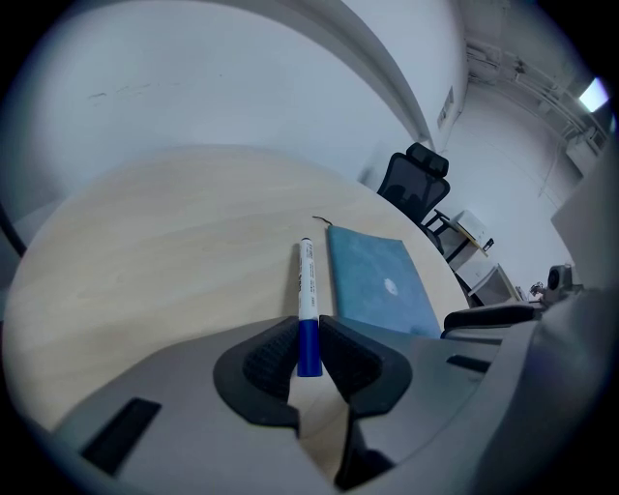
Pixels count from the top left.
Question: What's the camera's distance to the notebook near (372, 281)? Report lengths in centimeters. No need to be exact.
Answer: 18 cm

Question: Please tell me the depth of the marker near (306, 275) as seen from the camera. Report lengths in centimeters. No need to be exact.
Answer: 14 cm

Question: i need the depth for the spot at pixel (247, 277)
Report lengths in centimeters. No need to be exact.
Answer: 14 cm

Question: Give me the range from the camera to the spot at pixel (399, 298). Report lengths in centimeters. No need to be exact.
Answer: 17 cm

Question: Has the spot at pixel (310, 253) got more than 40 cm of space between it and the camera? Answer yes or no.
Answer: No

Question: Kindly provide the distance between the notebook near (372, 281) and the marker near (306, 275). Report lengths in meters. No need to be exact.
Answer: 0.09 m

